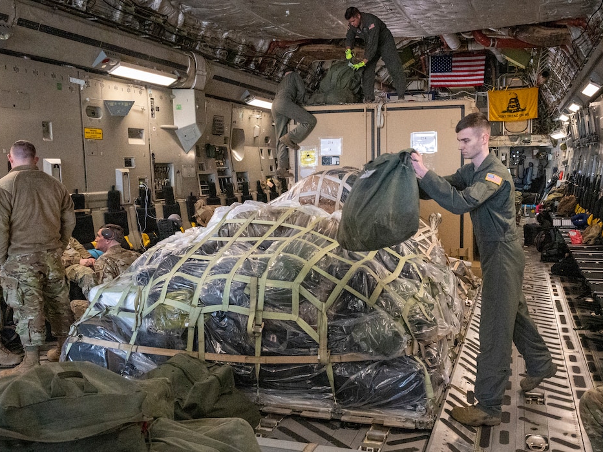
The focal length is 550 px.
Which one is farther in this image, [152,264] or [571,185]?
[571,185]

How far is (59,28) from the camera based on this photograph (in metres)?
7.24

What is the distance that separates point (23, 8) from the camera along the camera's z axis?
6635mm

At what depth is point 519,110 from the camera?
17153 millimetres

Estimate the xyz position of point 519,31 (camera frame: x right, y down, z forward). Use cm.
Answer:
(431, -383, 1080)

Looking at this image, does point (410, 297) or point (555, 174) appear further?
point (555, 174)

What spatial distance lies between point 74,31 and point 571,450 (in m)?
7.47

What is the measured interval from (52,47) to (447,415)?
6.62 m

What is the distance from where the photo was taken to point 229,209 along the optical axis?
527cm

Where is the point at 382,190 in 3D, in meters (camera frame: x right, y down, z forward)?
(0.51, -0.22, 3.42)

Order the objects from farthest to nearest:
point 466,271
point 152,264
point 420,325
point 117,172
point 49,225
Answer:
point 117,172
point 466,271
point 49,225
point 152,264
point 420,325

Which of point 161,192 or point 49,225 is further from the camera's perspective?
point 161,192

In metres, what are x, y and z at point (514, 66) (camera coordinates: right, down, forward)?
(7.19, -5.41, 18.50)

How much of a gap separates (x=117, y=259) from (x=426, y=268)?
11.3 ft

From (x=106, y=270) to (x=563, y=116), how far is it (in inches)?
579

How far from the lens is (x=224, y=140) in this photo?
1209cm

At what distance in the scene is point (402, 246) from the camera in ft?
16.0

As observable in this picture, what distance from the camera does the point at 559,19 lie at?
381 inches

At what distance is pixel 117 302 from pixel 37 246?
1.68 metres

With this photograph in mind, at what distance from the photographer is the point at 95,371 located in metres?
2.35

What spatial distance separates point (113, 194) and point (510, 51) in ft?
35.2

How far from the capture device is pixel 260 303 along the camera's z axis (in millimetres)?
3873

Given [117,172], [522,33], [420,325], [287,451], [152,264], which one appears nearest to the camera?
[287,451]
